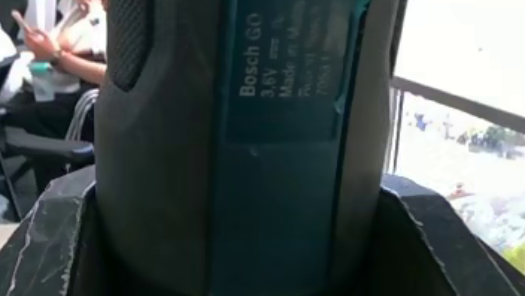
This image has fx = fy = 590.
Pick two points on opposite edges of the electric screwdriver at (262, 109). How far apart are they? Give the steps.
Real span: about 3.3 cm
Opposite edges: (99, 105), (388, 113)
Apparent span = sqrt((388 - 99)^2 + (113 - 105)^2) = 289 px
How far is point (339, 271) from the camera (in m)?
0.07
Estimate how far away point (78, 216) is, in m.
0.07
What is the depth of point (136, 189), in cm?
6.8
